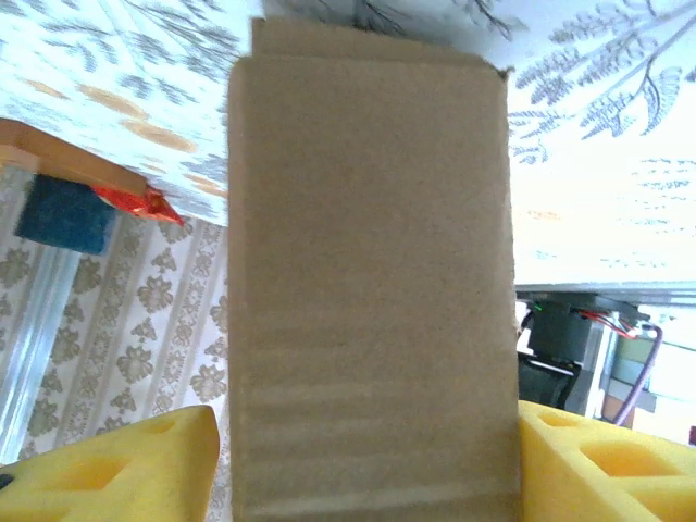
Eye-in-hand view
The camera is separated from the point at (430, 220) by 7.6 centimetres.
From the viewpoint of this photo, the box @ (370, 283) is 7.5 centimetres away.
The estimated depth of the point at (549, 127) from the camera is 11.2 centimetres.
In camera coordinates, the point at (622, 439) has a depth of 7.1 centimetres.
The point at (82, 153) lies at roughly 32.9 centimetres from the camera.
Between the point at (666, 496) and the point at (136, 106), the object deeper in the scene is the point at (136, 106).
